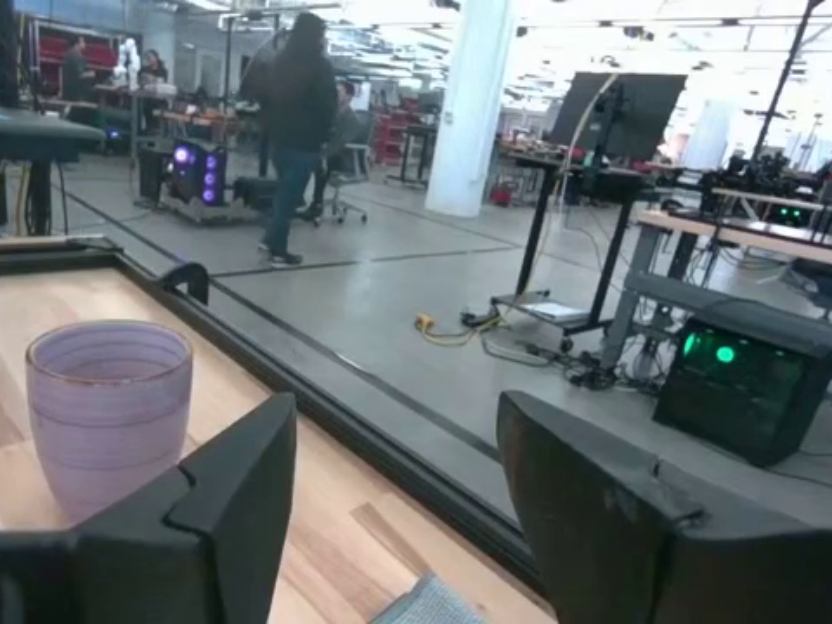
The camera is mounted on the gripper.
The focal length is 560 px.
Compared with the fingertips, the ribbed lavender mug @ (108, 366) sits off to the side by 0.156 meters to the left.
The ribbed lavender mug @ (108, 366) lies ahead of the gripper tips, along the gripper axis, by 0.218 meters.
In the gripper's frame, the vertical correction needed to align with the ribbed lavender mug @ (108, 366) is 0.095 meters down.
